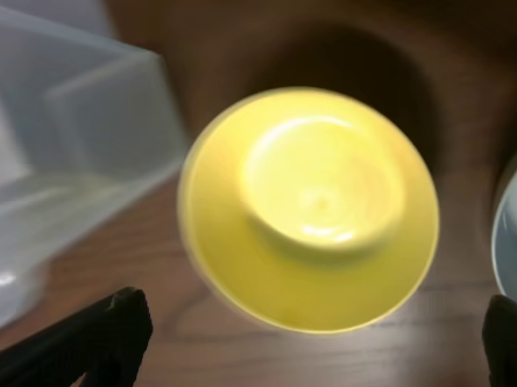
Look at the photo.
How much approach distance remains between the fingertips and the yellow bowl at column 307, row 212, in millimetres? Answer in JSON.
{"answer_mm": 120}
